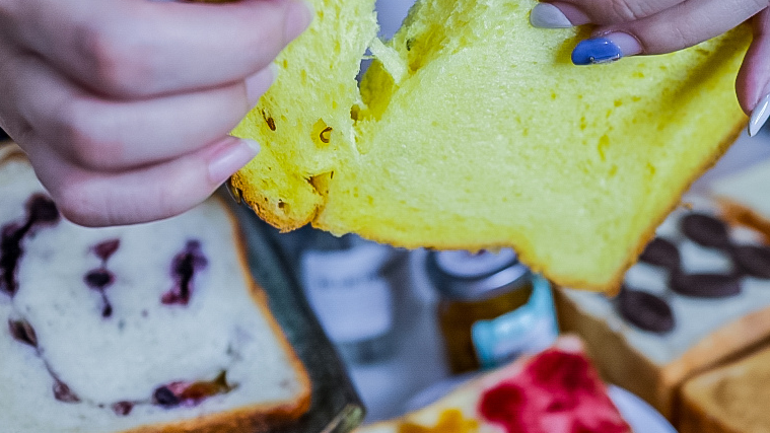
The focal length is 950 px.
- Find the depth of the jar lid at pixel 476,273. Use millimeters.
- It's about 420 mm away.
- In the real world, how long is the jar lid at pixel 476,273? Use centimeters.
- Probably 4.6 cm.
